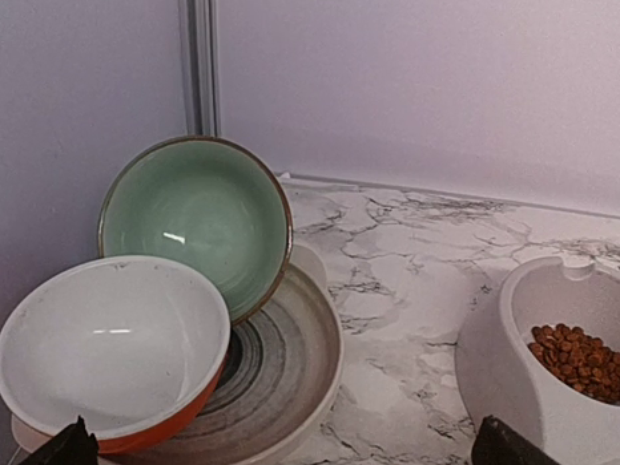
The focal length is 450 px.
- How far off is the spot at (603, 96) from whoever took this picture in cm? Round it.
- approximately 40 centimetres
- How far away does the spot at (168, 44) sit from the point where this was shot in cm? Round it.
- approximately 39 centimetres
- How much further from the lens than the spot at (361, 373) is the spot at (342, 16) in cm? Round it.
- approximately 14 centimetres
